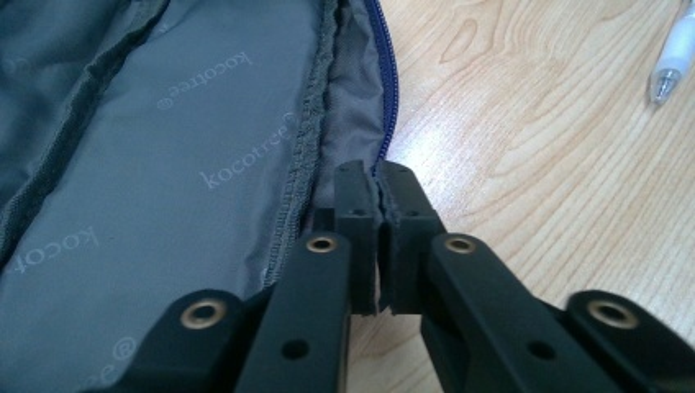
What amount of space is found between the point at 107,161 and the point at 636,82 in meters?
0.23

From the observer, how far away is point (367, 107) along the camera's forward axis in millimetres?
141

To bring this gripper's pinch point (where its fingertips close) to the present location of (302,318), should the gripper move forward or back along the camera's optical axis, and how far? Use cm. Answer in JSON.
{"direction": "back", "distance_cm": 5.6}

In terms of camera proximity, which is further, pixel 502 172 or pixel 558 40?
pixel 558 40

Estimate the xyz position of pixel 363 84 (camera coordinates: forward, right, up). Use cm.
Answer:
(15.0, 0.7, 4.7)

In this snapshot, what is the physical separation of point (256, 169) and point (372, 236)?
6.4cm

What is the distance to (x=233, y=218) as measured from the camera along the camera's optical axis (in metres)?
0.12

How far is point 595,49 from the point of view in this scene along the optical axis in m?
0.17

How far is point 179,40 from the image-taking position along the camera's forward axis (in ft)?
0.54

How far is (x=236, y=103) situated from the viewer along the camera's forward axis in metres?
0.15

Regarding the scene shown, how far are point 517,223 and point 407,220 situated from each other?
71mm

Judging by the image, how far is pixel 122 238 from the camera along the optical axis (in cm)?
12.1

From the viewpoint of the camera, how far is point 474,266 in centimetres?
6.8

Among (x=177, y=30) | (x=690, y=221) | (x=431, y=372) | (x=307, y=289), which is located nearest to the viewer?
(x=307, y=289)

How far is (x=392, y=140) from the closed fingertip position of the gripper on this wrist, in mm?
43

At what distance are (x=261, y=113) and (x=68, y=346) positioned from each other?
101 millimetres

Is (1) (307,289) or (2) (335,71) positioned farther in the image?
(2) (335,71)

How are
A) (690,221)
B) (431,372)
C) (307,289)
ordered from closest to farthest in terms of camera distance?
(307,289)
(431,372)
(690,221)

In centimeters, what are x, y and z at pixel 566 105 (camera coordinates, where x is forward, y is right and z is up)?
(15.4, 9.7, 4.0)

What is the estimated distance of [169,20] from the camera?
0.557ft

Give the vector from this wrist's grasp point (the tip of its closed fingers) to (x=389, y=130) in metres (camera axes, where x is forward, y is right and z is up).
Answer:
(0.023, 0.006, 0.032)

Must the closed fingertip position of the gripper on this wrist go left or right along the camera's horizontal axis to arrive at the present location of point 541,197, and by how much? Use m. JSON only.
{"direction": "right", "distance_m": 0.064}

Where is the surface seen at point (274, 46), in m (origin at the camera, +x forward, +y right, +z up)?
(0.163, -0.033, 0.069)

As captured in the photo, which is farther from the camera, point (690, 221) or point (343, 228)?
point (690, 221)

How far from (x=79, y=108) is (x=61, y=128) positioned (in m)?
0.01

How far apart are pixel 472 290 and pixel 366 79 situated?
11.1 cm

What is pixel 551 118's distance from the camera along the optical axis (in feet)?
0.50
